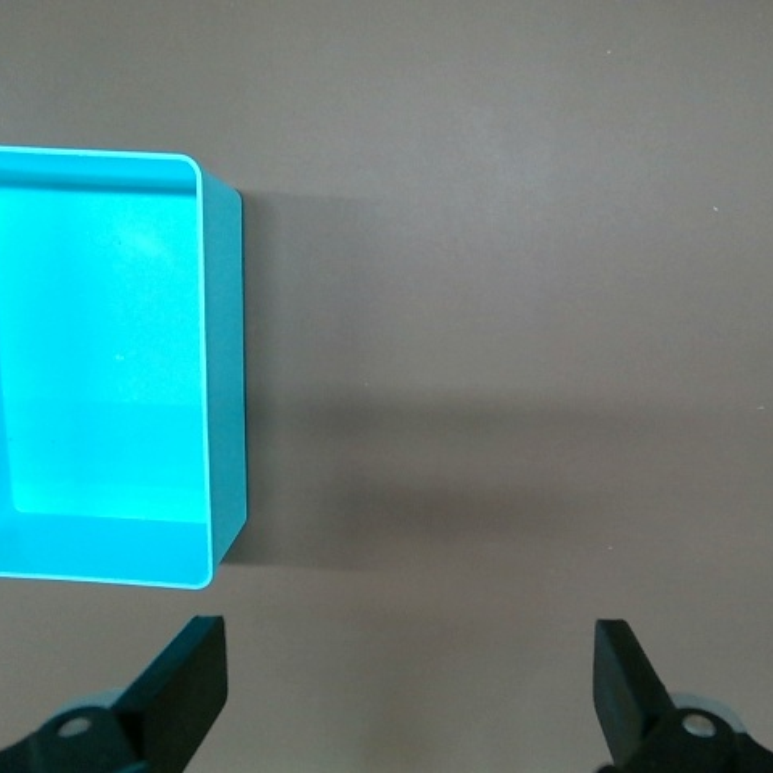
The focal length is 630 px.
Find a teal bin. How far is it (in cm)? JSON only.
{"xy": [87, 274], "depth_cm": 54.0}
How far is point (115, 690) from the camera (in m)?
0.618
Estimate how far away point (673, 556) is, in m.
0.576
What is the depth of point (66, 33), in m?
0.504
